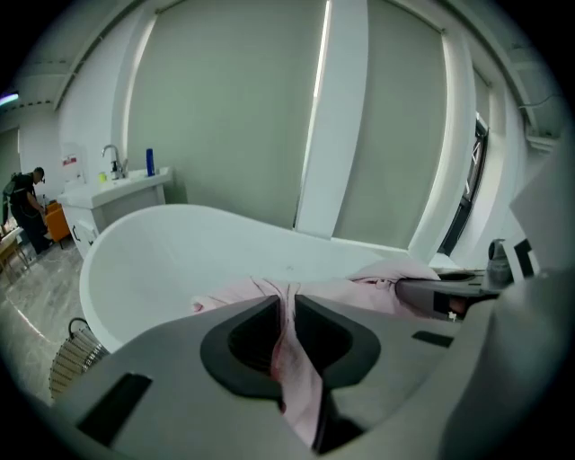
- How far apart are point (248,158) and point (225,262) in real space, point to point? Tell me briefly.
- Best guess: 0.620 m.
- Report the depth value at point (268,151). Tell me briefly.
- Close to 0.719 m.
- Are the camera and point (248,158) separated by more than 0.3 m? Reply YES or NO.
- YES.
